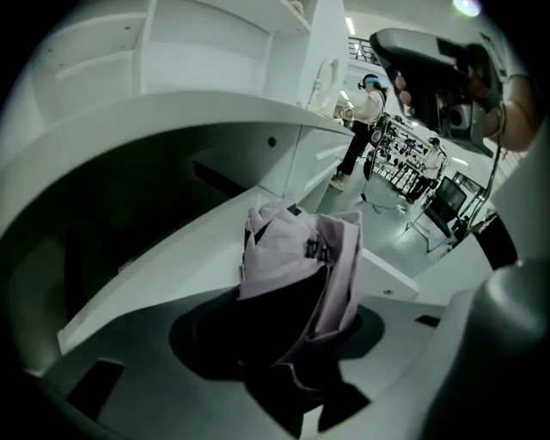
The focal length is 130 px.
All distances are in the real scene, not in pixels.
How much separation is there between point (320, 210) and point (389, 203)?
1.61m

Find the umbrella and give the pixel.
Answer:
(296, 257)

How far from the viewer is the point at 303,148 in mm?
185

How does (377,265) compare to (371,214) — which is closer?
(377,265)

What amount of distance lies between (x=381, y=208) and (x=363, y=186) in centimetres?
57.4

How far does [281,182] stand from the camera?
20.9 centimetres

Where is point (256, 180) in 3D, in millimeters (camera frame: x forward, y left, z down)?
(230, 34, -75)

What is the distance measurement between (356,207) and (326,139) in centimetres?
156.8

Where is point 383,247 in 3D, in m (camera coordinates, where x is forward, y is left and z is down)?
(1.107, -1.130, 0.282)

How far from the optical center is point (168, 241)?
0.13 m

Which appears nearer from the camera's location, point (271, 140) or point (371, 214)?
point (271, 140)

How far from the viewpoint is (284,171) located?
0.20 meters

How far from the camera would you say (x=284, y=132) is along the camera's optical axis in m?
0.16

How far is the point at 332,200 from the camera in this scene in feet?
4.90

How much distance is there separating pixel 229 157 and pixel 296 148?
13.9cm

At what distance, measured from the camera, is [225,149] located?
231mm

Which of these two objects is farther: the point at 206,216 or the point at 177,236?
the point at 206,216

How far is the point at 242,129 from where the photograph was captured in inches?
7.48
